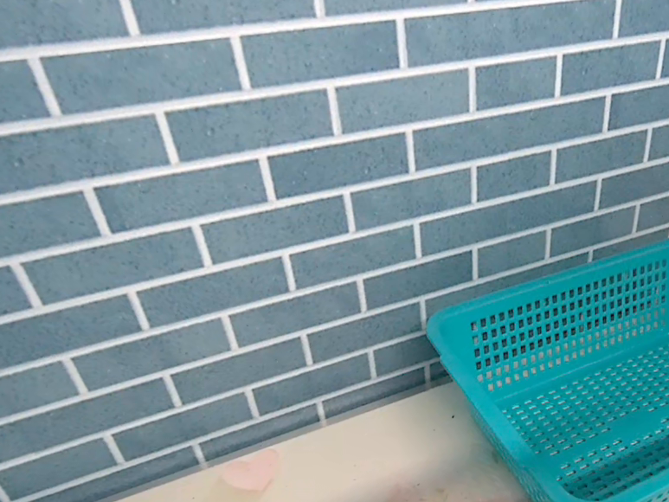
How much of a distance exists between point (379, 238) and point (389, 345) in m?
0.118

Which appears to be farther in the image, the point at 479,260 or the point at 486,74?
the point at 479,260

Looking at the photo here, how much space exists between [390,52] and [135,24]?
17.8cm

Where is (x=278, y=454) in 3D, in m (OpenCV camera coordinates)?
(-0.052, 0.188, 0.581)

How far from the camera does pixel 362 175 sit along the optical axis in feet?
1.777

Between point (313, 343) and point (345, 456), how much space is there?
0.110 meters

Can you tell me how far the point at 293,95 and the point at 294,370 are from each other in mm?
245

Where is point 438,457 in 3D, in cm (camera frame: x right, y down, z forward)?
(9.9, 18.7, 53.7)

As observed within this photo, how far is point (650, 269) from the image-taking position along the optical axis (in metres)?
0.596

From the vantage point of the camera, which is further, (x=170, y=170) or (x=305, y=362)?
(x=305, y=362)

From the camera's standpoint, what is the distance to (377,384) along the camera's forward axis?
64.3 cm

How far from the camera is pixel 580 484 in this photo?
0.468 metres

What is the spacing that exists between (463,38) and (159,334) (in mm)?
351

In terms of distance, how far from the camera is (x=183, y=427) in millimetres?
597

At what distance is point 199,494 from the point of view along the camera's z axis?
21.93 inches

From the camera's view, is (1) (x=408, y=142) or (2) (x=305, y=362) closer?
(1) (x=408, y=142)

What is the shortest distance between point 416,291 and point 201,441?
0.836 feet

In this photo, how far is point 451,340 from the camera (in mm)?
548

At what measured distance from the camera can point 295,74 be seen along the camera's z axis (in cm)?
49.6

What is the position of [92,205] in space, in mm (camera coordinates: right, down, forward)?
(-167, -25, 499)

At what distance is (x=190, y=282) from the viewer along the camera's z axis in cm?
54.1
